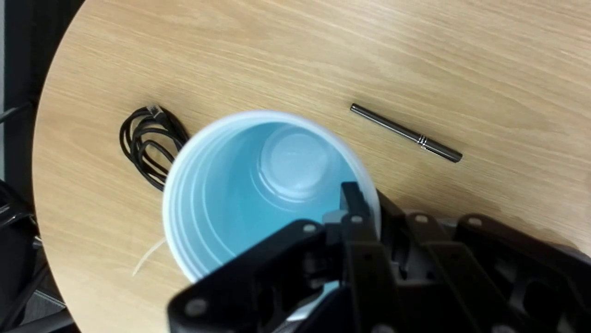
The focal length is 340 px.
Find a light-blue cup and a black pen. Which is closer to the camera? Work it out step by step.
Light-blue cup: at (221, 194), depth ≈ 20.7 cm
Black pen: at (406, 132), depth ≈ 38.3 cm
Comparison: 20.7 < 38.3
Answer: light-blue cup
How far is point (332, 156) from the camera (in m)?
0.233
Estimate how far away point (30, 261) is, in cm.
118.1
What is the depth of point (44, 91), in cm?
47.6
